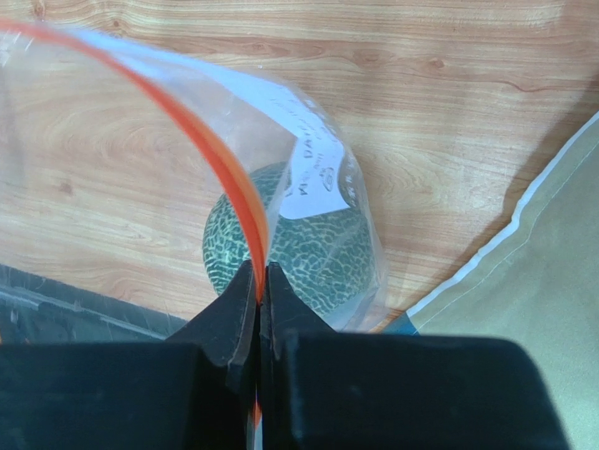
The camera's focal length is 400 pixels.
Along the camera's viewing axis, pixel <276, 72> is 32.4 cm out.
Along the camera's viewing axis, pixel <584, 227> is 22.8 cm out.
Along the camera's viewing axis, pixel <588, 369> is 21.3 cm out.
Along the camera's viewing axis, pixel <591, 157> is 24.3 cm out.
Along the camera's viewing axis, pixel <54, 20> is 36.4 cm out.
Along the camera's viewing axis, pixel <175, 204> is 38.0 cm out.
